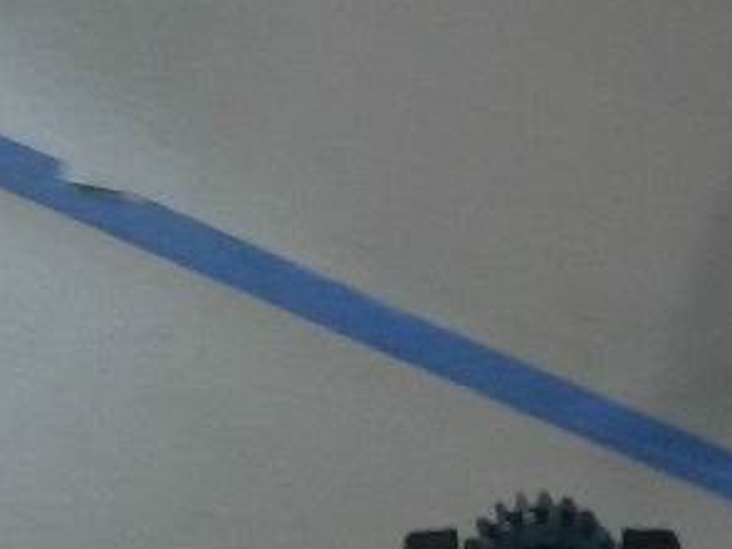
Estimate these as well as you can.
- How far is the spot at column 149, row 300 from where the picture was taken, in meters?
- 0.244 m
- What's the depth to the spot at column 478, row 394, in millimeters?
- 243 mm
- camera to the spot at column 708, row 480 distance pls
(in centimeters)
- 24.3 cm
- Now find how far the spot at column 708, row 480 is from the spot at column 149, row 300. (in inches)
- 4.9 in
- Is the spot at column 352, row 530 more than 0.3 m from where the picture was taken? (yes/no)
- no
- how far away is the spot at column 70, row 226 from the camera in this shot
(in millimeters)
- 242 mm
